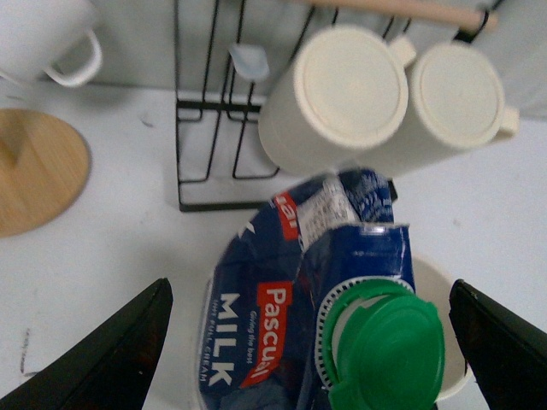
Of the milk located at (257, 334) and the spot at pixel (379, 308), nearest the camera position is the spot at pixel (379, 308).
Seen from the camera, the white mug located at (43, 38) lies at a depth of 8 in.
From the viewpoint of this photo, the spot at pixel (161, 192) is 12 in away.
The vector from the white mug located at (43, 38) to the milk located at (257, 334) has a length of 8 in.
